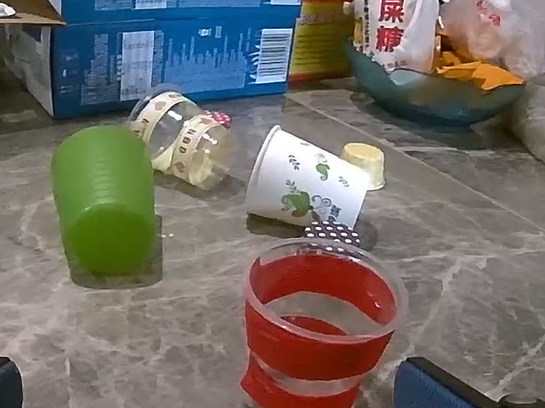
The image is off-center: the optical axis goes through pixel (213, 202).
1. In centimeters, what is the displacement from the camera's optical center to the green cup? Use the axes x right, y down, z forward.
(-6.0, -1.6, 33.7)
